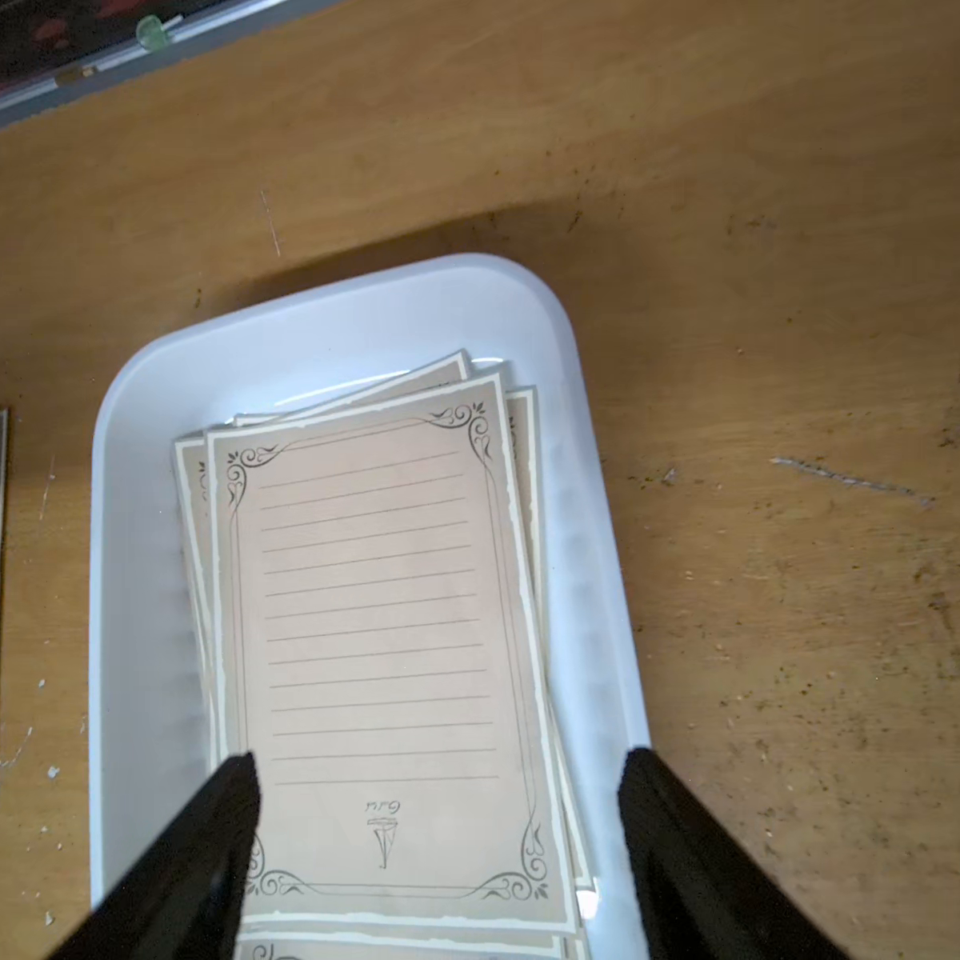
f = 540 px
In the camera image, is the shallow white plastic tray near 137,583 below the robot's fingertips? No.
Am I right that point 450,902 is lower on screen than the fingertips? Yes.
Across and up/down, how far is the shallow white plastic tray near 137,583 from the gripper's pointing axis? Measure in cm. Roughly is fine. You'd move 15 cm to the left and 8 cm down.
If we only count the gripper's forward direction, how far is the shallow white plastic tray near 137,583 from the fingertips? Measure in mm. 164 mm in the pointing direction.
